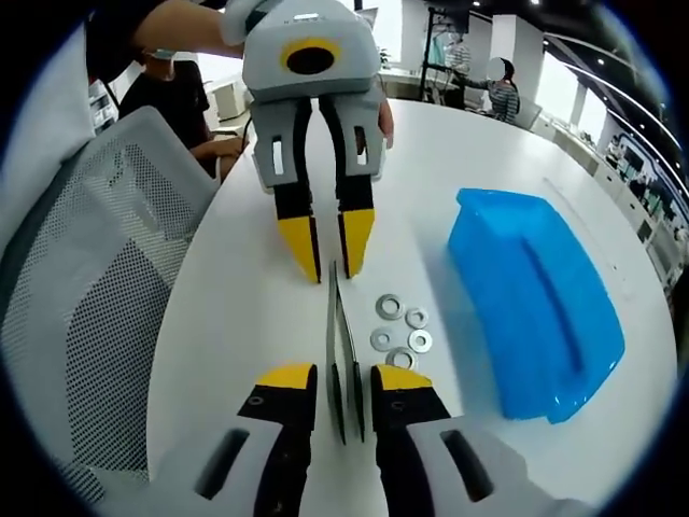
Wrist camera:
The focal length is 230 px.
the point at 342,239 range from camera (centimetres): 14.9
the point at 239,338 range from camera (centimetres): 13.3
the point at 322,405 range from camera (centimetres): 10.9
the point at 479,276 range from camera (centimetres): 13.9
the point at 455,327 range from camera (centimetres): 13.8
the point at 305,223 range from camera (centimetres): 13.8
